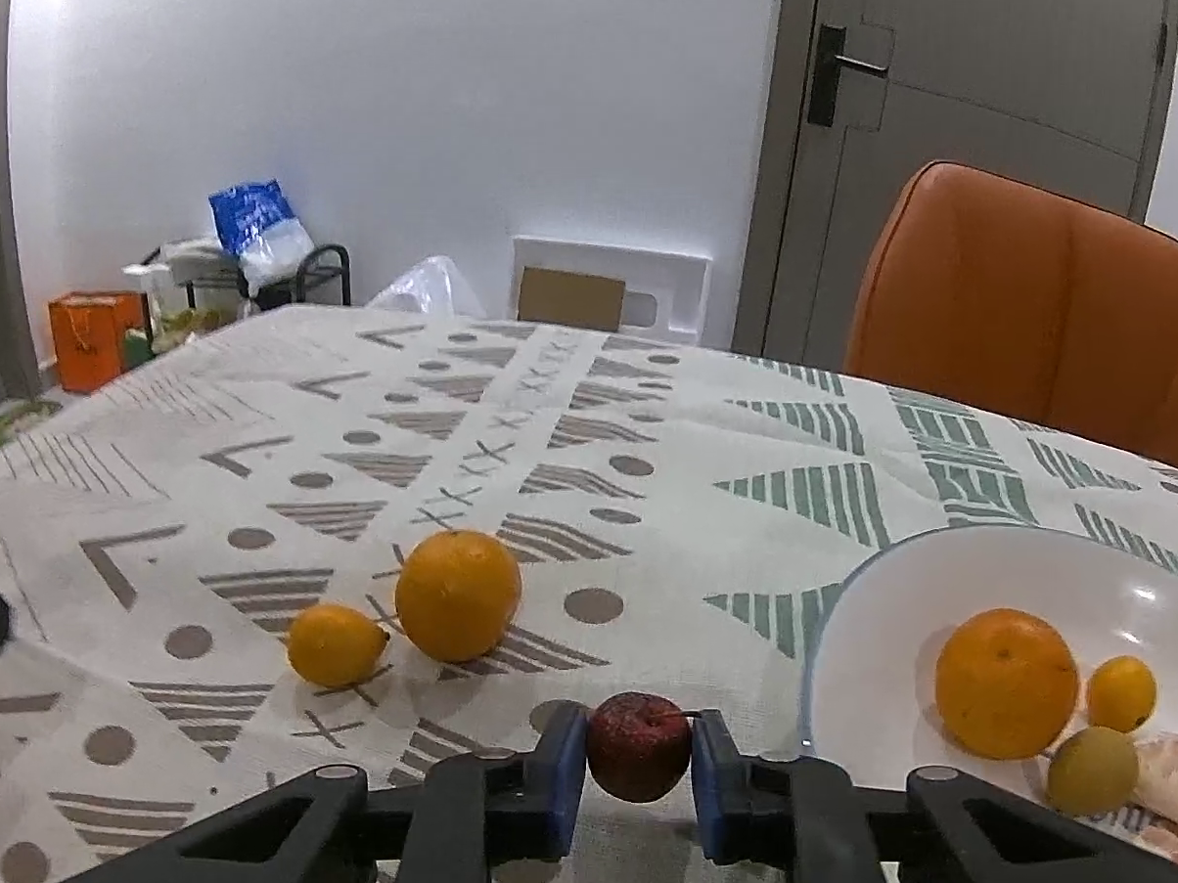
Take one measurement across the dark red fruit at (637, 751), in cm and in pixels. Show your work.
Actual size ≈ 2.1 cm
Edge pixels: (637, 692), (637, 802)
Apparent size = 802 - 692 = 110 px
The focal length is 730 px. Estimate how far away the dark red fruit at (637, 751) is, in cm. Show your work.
Depth = focal length * actual size / apparent size = 730 * 2.1 / 110 = 13.9 cm
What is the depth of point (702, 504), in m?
0.291
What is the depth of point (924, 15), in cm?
114.5
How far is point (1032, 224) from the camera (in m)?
0.597
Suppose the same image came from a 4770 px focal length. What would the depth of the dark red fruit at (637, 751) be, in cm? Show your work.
Depth = focal length * actual size / apparent size = 4770 * 2.1 / 110 = 91.1 cm
